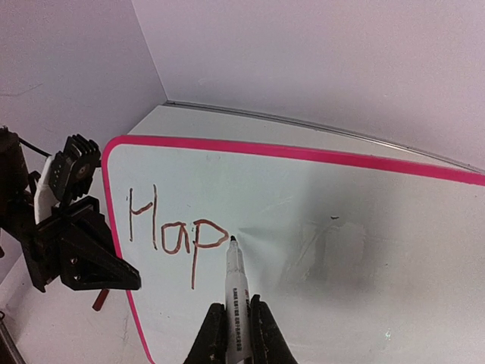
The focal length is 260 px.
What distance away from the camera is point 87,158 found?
18.5 cm

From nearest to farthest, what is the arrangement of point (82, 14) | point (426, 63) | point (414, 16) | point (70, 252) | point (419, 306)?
point (419, 306) → point (70, 252) → point (414, 16) → point (426, 63) → point (82, 14)

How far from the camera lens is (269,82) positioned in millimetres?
576

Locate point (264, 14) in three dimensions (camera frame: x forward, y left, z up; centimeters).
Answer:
(45.0, -5.5, 33.8)

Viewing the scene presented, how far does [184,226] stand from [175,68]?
65.8 centimetres

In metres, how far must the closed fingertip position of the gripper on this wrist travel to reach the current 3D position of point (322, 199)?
0.072

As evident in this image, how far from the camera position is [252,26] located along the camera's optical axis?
48.3 centimetres

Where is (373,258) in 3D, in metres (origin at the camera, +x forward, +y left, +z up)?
(0.131, -0.078, -0.043)

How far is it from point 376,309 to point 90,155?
0.777ft

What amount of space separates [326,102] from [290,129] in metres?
0.102

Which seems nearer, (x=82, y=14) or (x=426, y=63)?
(x=426, y=63)

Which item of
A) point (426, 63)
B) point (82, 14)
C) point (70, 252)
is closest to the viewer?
point (70, 252)

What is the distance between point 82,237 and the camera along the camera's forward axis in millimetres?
197

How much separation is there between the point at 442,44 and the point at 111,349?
0.715 meters

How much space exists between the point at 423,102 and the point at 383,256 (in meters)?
0.433

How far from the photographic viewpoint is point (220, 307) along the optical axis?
8.4 centimetres

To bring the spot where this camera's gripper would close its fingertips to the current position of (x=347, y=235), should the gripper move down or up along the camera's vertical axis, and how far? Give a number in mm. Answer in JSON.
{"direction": "up", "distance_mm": 22}

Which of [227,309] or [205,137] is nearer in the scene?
[227,309]

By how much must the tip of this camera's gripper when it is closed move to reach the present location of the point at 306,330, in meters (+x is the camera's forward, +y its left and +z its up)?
(0.067, -0.047, -0.053)

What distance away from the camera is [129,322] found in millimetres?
330

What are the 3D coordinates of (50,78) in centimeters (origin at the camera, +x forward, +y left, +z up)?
(45.9, 42.6, 24.0)

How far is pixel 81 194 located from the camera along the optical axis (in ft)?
0.674

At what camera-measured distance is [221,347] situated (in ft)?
0.210

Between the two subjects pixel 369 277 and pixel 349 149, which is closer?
pixel 369 277

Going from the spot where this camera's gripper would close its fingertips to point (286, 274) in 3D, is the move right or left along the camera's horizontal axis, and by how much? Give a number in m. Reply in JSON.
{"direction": "right", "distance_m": 0.028}

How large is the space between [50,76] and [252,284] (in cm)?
61.1

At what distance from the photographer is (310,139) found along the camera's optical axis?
52.6cm
